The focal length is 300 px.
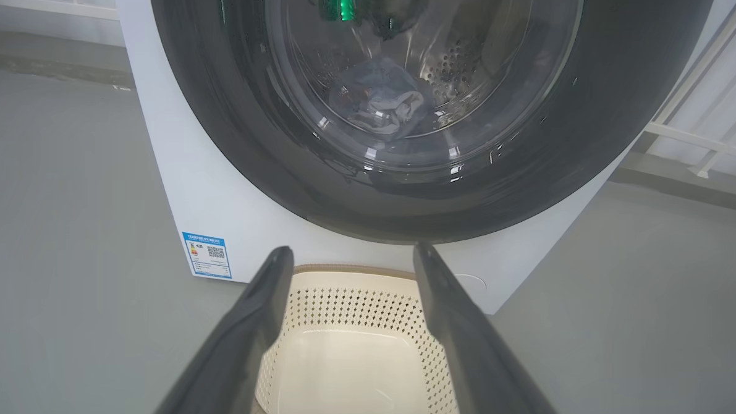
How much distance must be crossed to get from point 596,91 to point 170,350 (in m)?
0.644

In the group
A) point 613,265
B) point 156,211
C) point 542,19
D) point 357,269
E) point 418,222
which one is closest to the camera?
point 542,19

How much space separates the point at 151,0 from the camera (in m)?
0.259

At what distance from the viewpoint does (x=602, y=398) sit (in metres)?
0.521

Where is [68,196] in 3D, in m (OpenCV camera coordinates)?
(-0.672, -0.024, 0.639)

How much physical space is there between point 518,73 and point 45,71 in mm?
1392

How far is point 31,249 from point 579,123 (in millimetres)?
890

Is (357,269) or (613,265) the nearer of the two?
(357,269)

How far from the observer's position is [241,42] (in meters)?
0.291

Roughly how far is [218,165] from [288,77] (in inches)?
5.88

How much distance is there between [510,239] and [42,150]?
108.3 cm

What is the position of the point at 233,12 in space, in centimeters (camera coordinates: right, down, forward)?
(-12.8, -18.6, 27.6)

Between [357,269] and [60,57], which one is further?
[60,57]

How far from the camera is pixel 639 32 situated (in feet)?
0.813

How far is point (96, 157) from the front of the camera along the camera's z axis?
737 mm

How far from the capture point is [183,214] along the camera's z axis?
1.459ft

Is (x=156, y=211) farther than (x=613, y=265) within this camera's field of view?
No

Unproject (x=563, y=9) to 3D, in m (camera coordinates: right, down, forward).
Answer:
(0.183, -0.185, 0.273)

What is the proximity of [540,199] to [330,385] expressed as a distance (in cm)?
40.5

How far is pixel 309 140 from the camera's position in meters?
0.353

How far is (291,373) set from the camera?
476 mm

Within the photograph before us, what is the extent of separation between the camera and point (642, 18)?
9.54 inches

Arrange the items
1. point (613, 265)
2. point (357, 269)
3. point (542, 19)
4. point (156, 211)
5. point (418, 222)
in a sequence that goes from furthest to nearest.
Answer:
point (613, 265) > point (156, 211) > point (357, 269) > point (418, 222) > point (542, 19)
